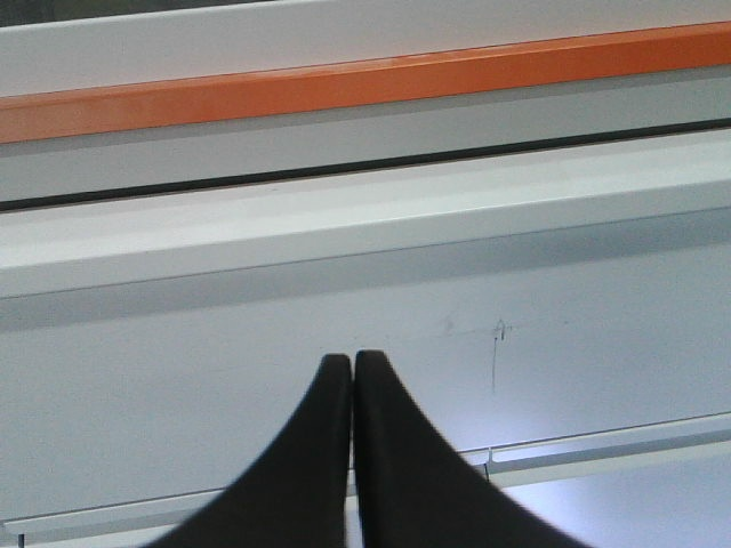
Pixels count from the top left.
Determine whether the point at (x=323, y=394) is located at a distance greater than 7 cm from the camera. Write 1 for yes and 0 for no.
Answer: 1
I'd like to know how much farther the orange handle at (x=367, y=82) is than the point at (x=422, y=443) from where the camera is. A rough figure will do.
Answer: ~24 cm
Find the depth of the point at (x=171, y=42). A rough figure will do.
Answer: ~31 cm
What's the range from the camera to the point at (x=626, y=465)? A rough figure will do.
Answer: ~44 cm
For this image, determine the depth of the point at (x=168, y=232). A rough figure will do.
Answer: ~31 cm
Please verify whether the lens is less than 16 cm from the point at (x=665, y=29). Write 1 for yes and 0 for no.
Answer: 0
